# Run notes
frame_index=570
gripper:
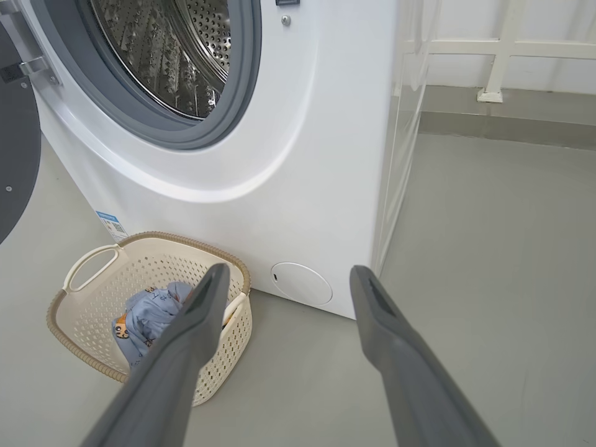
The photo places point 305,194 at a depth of 14.3 inches.
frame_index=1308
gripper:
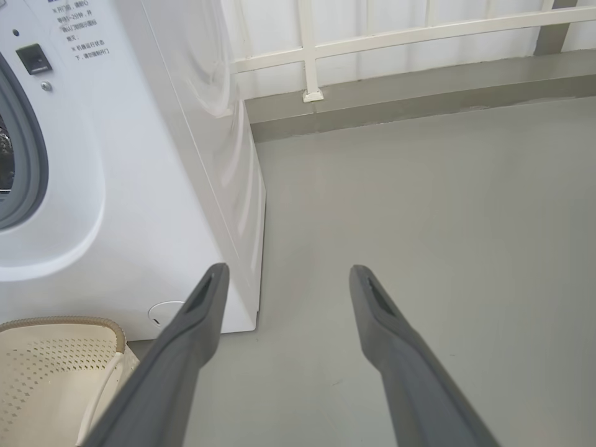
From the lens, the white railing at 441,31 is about 37.4 inches away.
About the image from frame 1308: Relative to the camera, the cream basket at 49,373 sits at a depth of 19.7 inches.
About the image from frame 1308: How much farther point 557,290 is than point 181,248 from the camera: 5.1 inches.
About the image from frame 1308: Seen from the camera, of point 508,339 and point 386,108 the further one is point 386,108.
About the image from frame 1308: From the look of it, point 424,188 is 29.3 inches from the camera.
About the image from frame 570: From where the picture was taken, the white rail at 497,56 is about 34.0 inches away.
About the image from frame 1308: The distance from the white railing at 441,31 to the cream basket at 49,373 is 51.4 inches.
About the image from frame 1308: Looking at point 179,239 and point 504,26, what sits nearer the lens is point 179,239.
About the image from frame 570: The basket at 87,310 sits 18.8 inches from the camera.
